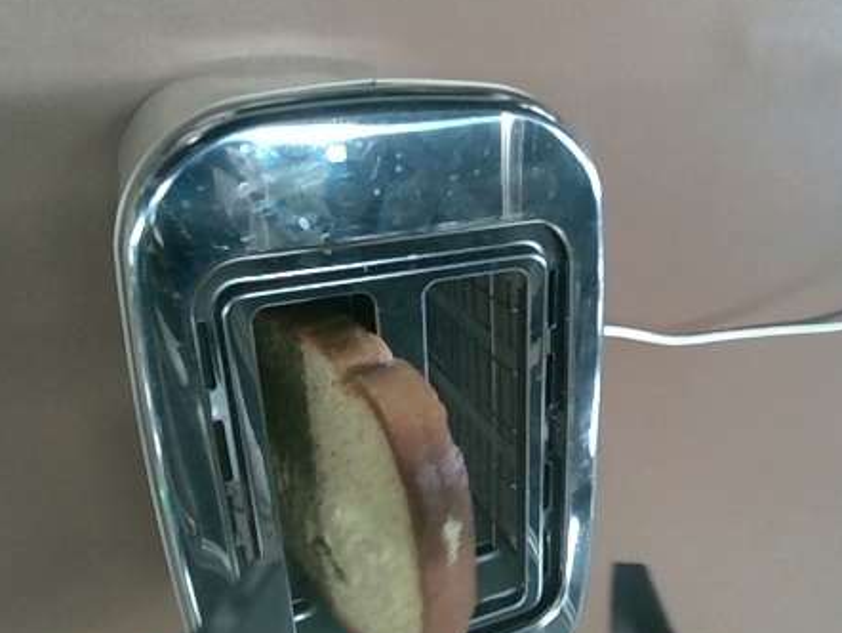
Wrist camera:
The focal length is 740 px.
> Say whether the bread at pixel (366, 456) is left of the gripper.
Yes.
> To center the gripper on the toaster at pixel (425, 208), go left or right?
Left.
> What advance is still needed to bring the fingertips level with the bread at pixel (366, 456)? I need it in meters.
0.040 m.
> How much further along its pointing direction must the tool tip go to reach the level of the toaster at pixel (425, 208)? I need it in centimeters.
6.6 cm.
